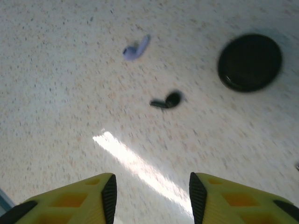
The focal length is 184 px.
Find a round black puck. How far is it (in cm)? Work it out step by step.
Pixel: (250, 62)
Edge pixels: (229, 43), (269, 82)
Size in pixels = sqrt((269 - 229)**2 + (82 - 43)**2) = 56 px
True size ~ 4.6 cm
Distance from the camera = focal length * true size / size in pixels = 184 * 4.6 / 56 = 15.1 cm
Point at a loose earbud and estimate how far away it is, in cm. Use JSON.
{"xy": [135, 48], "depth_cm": 19.5}
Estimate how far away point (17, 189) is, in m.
0.276
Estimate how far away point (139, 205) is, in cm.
21.1
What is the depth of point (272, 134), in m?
0.162
